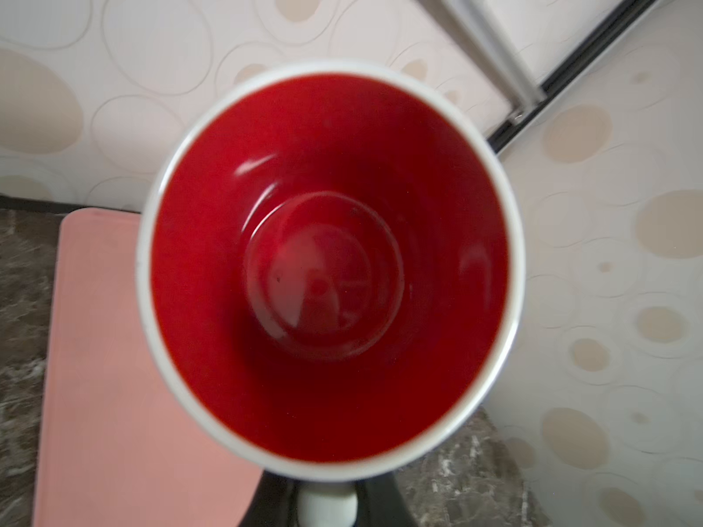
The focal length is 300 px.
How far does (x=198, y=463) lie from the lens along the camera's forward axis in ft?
0.92

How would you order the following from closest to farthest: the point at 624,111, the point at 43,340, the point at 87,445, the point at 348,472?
the point at 348,472 → the point at 87,445 → the point at 43,340 → the point at 624,111

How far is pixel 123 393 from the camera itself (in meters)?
0.27

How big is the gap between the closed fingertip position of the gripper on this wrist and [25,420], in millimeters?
300

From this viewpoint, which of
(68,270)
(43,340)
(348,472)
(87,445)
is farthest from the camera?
(68,270)

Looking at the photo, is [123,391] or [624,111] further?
[624,111]

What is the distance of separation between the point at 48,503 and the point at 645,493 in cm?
83.5

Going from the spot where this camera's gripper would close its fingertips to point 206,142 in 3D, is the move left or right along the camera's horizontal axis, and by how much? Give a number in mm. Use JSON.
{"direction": "left", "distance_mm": 25}

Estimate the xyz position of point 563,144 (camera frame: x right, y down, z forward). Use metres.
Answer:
(0.423, -0.225, 0.636)

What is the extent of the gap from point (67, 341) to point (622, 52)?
934 mm

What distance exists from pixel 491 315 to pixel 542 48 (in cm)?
68.5

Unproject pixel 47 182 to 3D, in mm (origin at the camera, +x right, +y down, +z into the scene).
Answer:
(-381, -96, 334)

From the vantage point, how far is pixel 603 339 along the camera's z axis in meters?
0.59

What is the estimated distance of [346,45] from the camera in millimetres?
391

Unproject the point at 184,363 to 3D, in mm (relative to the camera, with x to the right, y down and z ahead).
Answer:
(-36, 20, 60)

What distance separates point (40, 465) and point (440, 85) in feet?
2.17

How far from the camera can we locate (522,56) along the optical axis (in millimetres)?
551

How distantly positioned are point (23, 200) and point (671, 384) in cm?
98.6

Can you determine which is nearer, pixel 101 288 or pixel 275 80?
pixel 275 80

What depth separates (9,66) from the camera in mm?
250

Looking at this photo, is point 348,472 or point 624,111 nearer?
point 348,472

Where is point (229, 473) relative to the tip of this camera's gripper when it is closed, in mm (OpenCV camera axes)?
(-116, 151, 198)

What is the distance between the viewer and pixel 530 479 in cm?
66.3

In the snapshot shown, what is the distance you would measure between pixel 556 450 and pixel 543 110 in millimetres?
651

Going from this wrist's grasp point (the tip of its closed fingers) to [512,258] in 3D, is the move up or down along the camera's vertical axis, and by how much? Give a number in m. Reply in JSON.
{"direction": "up", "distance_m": 0.052}

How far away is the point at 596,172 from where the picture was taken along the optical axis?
1.977 ft

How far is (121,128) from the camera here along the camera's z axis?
0.34 metres
